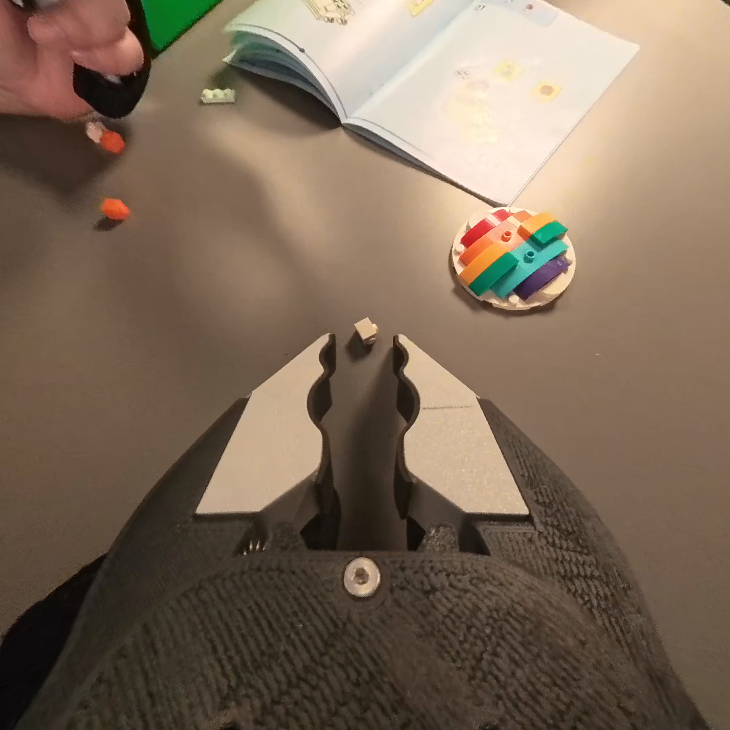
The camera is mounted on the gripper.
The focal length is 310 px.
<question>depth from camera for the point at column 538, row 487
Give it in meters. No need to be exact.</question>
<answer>Somewhere near 0.07 m.</answer>
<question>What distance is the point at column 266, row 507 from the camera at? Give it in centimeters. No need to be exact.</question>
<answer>About 6 cm.</answer>
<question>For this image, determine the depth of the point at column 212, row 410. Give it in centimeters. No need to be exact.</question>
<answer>Roughly 15 cm from the viewpoint.</answer>
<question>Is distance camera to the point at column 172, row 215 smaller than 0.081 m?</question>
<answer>no</answer>
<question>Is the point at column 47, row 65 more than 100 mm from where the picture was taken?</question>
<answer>yes</answer>
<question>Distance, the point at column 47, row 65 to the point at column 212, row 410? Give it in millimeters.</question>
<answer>Around 231 mm, point to point.</answer>
